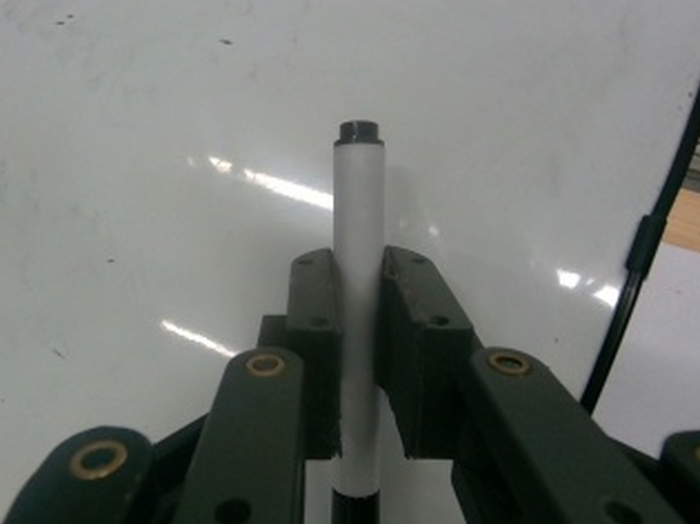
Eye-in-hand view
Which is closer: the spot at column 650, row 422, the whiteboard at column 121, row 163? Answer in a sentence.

The whiteboard at column 121, row 163 is closer.

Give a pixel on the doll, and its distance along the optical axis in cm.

No doll in view, so I can't say.

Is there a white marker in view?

Yep.

